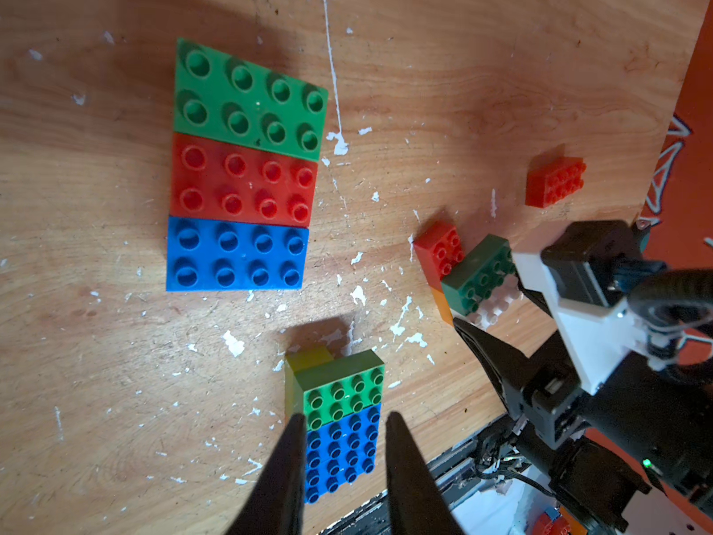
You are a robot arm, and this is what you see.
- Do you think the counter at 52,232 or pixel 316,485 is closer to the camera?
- the counter at 52,232
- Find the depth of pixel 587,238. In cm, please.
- Depth: 17.1 centimetres.
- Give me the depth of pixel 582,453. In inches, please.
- Maybe 16.8 inches.
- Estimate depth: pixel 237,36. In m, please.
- Approximately 0.146 metres.
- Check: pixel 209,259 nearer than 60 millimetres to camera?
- No.
